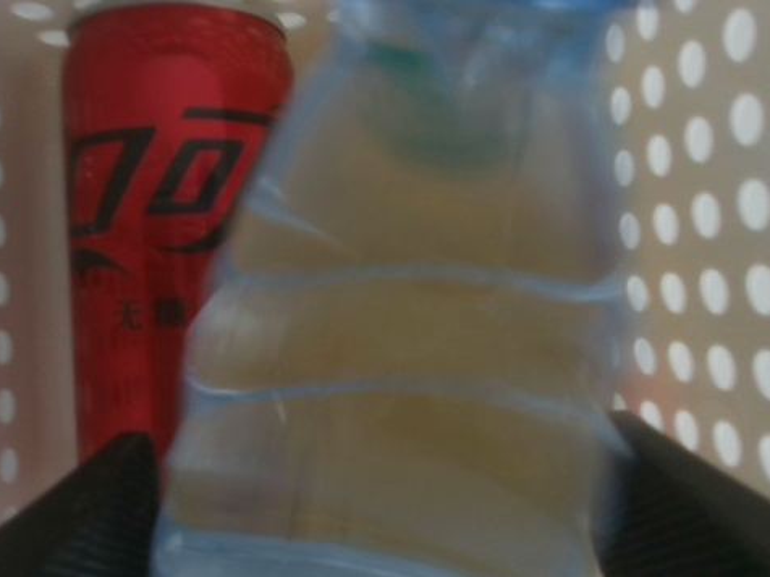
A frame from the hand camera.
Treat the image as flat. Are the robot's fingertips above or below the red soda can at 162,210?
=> below
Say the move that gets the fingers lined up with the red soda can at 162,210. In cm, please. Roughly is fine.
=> 5 centimetres to the left and 2 centimetres up
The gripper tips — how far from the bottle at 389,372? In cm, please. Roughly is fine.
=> 7 centimetres
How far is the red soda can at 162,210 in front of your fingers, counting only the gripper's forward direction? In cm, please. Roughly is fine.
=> 8 centimetres
